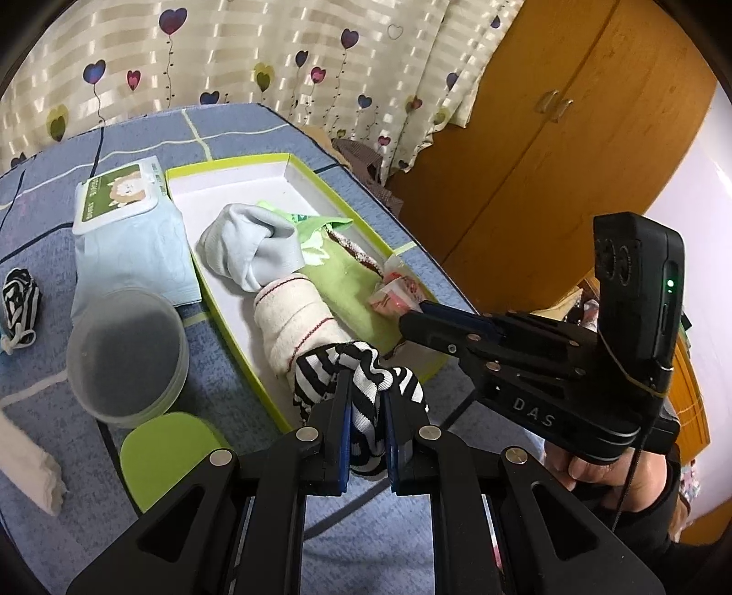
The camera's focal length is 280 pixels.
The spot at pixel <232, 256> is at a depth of 16.2 cm.
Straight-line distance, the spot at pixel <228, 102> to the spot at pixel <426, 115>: 60.0 cm.
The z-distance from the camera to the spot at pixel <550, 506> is 4.5 cm.
